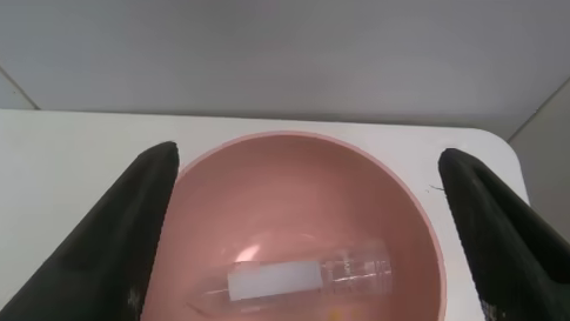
Question: Estimate how far from the lens the empty tube at (292, 280) is. Report lengths in cm.
Answer: roughly 22.6cm

Question: For this image, is the pink bowl at (420, 225) less than 10cm away from the camera?
Answer: no

Question: What's the distance from my viewpoint to the point at (156, 32) in cm?
Answer: roughly 23.8cm

Question: Between the point at (218, 61) and the point at (399, 312), which is further from where the shot was taken?
Answer: the point at (218, 61)

Question: Range to the point at (234, 278) in cm?
Answer: roughly 22.2cm

